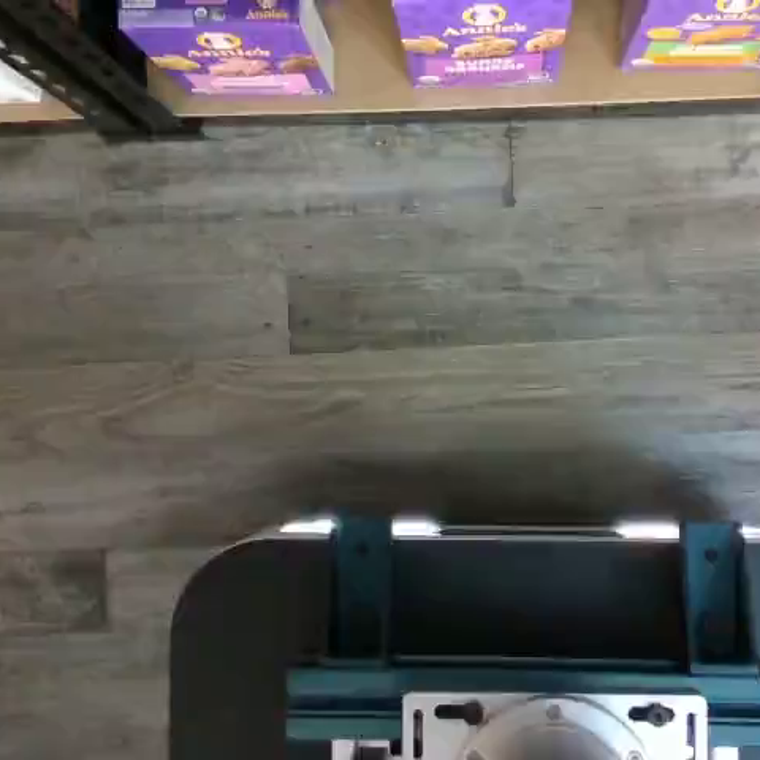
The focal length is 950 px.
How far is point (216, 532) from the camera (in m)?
0.997
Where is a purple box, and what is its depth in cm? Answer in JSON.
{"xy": [467, 43], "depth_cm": 81.0}
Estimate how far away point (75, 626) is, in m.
1.000
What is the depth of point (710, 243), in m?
0.987
